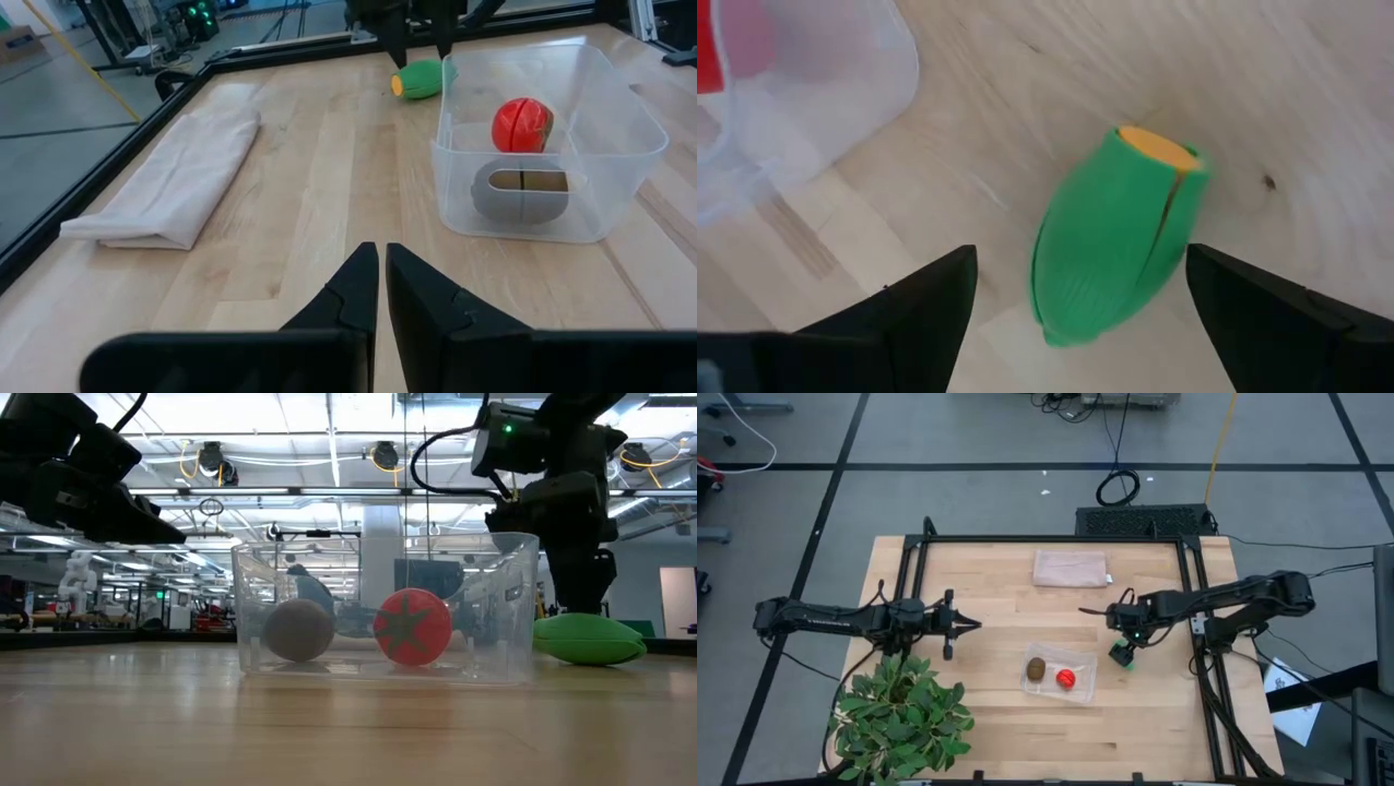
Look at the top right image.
Does aligning the hand with the green oval fruit at column 1117, row 236 involve moving right? yes
